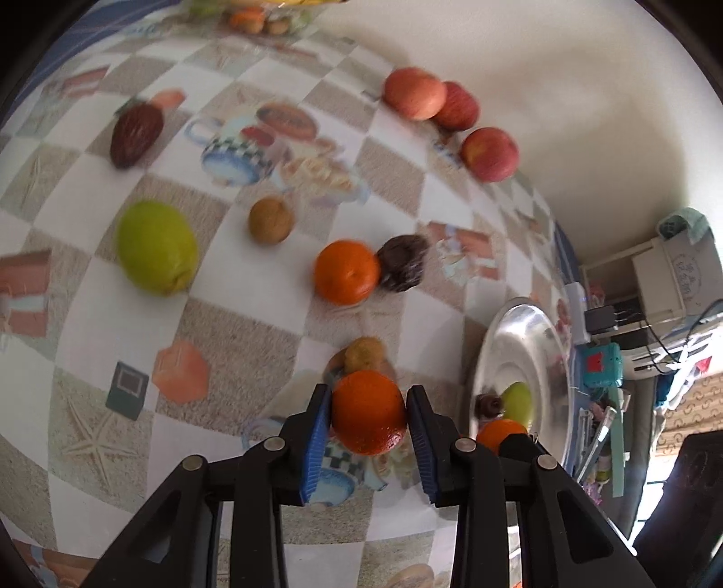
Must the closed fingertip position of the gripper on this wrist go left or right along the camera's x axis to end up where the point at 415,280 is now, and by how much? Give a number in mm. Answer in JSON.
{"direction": "right", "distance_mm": 31}

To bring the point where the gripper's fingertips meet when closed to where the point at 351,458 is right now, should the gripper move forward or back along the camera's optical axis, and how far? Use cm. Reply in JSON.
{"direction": "forward", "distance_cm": 2.1}

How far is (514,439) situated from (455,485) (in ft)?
0.242

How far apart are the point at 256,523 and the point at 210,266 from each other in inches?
5.01

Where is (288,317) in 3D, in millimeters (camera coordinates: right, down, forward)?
(-43, 0, 151)

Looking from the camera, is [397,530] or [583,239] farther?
[583,239]

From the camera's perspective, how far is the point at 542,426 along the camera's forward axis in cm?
28.1

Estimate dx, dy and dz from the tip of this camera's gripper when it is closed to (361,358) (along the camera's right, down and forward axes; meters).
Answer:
(-0.002, -0.013, 0.020)

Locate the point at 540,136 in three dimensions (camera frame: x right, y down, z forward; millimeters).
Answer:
(322, -335, 353)

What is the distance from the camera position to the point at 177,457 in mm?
100

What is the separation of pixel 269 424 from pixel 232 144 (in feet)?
0.588

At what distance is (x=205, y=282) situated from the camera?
128 mm

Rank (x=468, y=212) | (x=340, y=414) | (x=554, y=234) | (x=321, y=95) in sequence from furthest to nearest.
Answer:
(x=554, y=234)
(x=468, y=212)
(x=321, y=95)
(x=340, y=414)

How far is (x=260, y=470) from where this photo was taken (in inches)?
2.52

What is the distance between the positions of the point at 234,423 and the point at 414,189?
0.227 metres

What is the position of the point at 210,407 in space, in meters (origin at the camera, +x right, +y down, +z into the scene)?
(-0.076, 0.044, 0.117)

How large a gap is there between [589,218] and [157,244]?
767 millimetres

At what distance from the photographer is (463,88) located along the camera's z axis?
0.859 ft

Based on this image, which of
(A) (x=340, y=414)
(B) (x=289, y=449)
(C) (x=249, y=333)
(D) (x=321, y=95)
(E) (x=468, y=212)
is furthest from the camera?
(E) (x=468, y=212)

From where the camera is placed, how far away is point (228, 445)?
4.58 inches

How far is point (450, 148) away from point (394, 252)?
24.8 centimetres

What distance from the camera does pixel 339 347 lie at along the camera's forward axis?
0.164 meters

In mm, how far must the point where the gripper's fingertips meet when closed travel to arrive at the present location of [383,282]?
69

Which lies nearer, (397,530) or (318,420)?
(318,420)

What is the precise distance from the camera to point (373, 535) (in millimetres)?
144

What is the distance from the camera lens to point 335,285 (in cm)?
14.6

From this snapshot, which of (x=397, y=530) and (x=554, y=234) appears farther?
(x=554, y=234)
